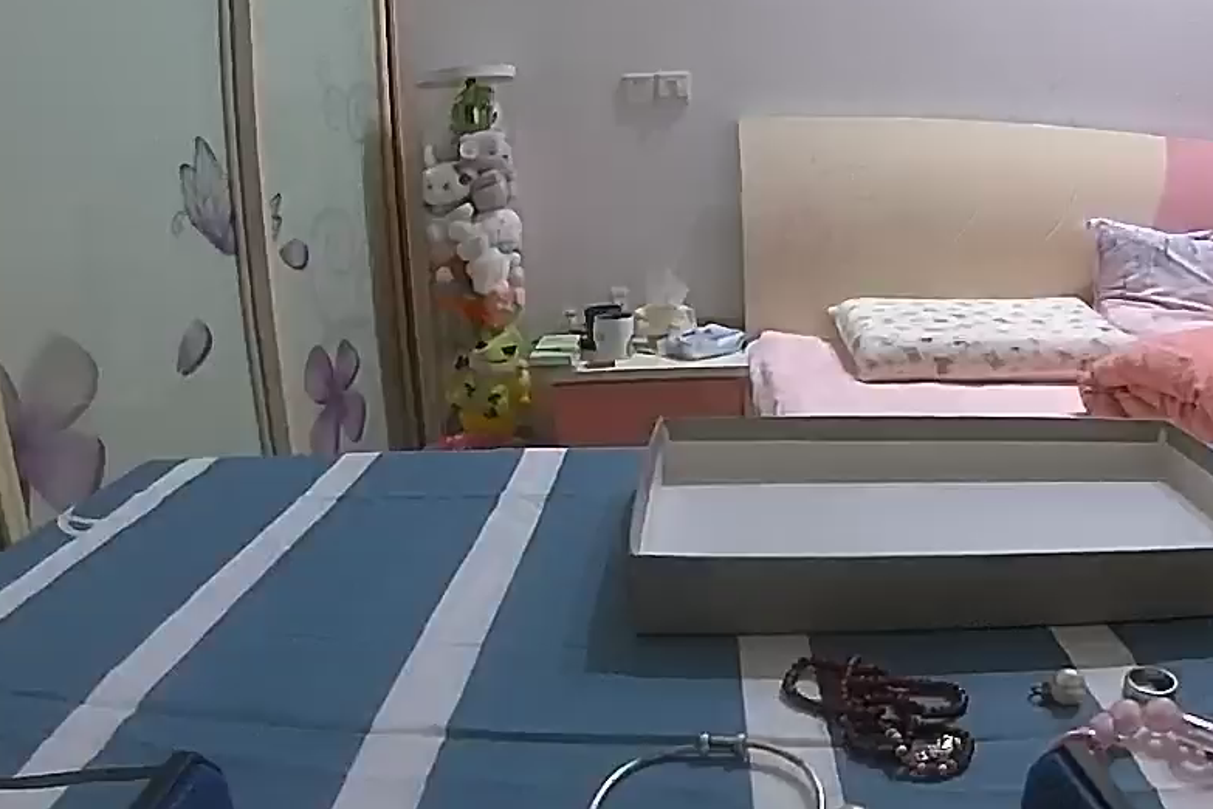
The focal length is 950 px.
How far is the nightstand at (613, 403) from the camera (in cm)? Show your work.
Real size ≈ 48.3 cm
Edges: (540, 415), (749, 382)
Size in the image = sqrt((749 - 540)^2 + (415 - 382)^2) = 212 px
Depth = focal length * real size / size in the image = 950 * 48.3 / 212 = 216.4 cm
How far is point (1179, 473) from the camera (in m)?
0.510
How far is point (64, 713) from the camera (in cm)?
32.8
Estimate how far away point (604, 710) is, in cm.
33.3
